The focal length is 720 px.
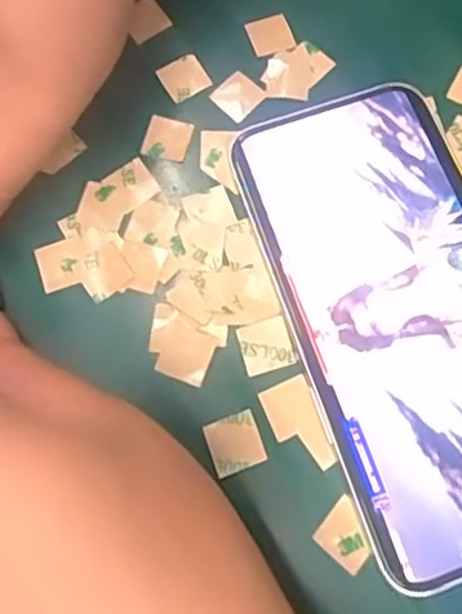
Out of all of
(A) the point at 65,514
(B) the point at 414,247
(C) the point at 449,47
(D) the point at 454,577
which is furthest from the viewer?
(C) the point at 449,47

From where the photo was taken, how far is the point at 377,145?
9.07 inches

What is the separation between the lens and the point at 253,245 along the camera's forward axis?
0.761 feet

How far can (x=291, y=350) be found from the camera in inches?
8.86

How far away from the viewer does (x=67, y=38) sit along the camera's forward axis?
189 mm

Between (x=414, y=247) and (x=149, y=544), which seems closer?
(x=149, y=544)

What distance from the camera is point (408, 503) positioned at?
0.206m

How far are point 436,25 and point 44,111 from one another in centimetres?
14.6

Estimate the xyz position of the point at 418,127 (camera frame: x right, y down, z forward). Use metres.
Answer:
(0.063, -0.060, 0.231)

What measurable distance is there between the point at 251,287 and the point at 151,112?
0.071 m

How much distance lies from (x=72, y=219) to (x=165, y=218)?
0.099ft

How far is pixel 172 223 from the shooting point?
23.4 centimetres

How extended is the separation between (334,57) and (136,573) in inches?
6.99

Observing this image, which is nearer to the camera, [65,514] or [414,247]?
[65,514]

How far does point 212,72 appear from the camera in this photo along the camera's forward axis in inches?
9.72

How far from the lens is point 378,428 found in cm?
21.0

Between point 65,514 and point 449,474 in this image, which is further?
point 449,474

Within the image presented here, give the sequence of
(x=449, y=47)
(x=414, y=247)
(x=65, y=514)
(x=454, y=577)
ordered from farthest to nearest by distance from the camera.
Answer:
1. (x=449, y=47)
2. (x=414, y=247)
3. (x=454, y=577)
4. (x=65, y=514)

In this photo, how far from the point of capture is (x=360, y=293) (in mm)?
220

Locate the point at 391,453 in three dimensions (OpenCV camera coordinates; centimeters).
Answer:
(4.5, 4.0, 20.9)

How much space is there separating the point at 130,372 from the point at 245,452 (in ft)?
0.137

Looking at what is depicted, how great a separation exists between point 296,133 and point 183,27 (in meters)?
0.062

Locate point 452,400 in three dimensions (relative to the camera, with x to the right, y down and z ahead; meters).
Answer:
(0.064, 0.026, 0.212)
